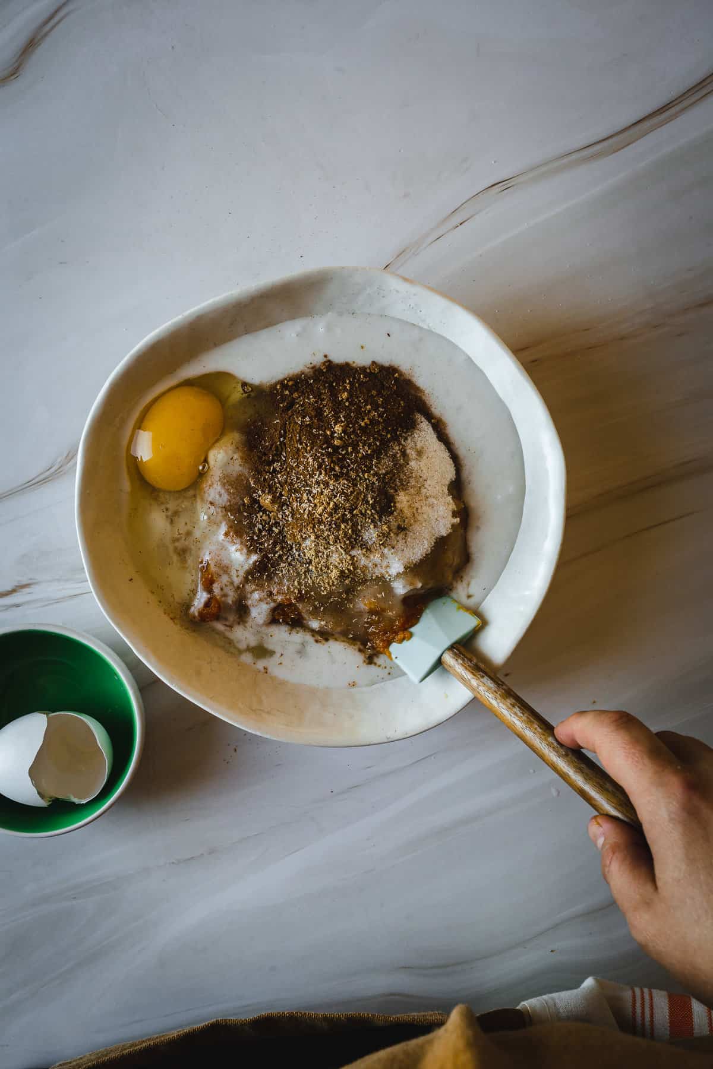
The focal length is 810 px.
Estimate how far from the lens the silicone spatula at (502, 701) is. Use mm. 346 millimeters
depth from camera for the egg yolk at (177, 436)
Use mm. 376 millimeters
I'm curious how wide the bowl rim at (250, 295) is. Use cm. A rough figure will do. 22 centimeters
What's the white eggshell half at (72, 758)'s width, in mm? 41 millimeters
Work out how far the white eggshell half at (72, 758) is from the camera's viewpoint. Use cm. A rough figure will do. 38 centimeters
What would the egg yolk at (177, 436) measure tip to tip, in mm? 50 millimeters
